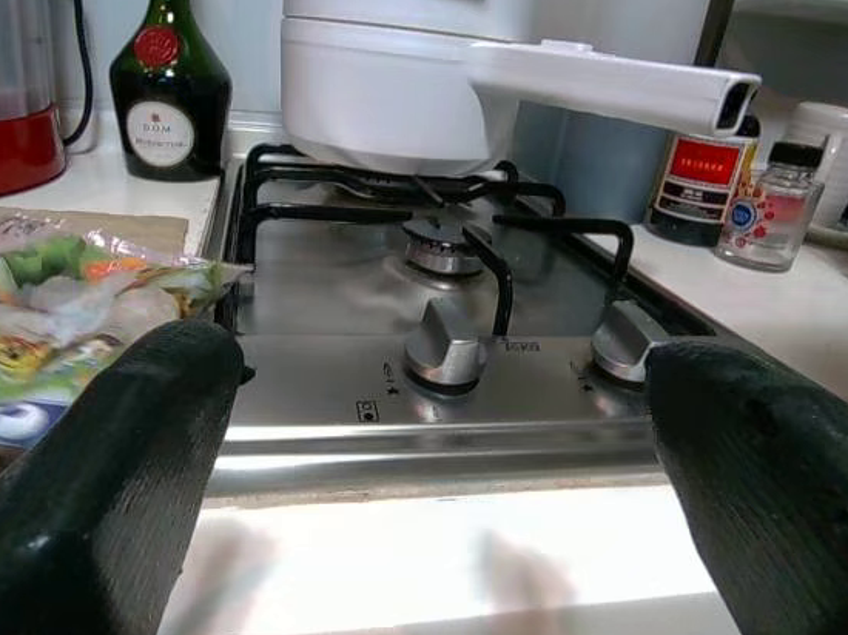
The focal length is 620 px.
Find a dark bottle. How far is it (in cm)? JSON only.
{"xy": [171, 87], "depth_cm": 51.0}
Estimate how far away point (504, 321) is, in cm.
28.5
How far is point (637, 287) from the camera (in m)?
0.381
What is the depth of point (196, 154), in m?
0.542
